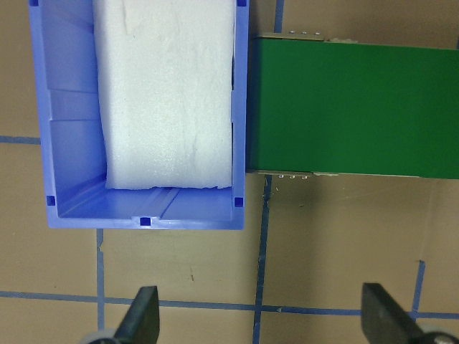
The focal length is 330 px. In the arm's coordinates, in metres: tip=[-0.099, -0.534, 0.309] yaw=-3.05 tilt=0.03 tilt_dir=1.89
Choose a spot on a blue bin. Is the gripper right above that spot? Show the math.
Blue bin: pixel (80, 202)
Spot straight below the gripper: (243, 205)
Gap right in the picture ≈ -0.185 m
Gap up in the picture ≈ -0.001 m
Picture right, in the arm's axes = (cos(yaw), sin(yaw)) = (cos(-3.05), sin(-3.05)) = (-0.996, -0.091)
Picture up, in the arm's axes = (-sin(yaw), cos(yaw)) = (0.091, -0.996)
Move = gap right * picture right + gap up * picture up = -0.185 * (-0.996, -0.091) + (-0.001) * (0.091, -0.996) = (0.184, 0.018) m
New position = tip + move = (-0.099, -0.534) + (0.184, 0.018) = (0.085, -0.516) m
Distance to move = sqrt(0.184^2 + 0.018^2) = 0.185 m
Lined up (within 0.02 m)? 0.185 >= 0.02, so no
